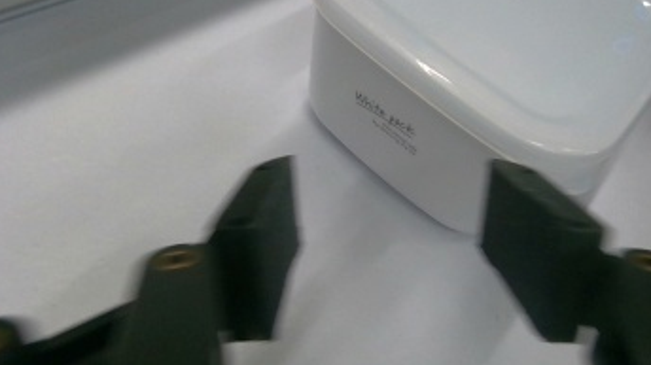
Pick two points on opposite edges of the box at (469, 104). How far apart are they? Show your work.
Physical size ≈ 11.8 cm
Edge pixels: (311, 104), (648, 104)
Size in the image = 648 − 311 = 337 px
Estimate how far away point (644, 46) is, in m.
0.144
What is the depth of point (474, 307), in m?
0.150
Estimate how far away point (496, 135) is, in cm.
11.2
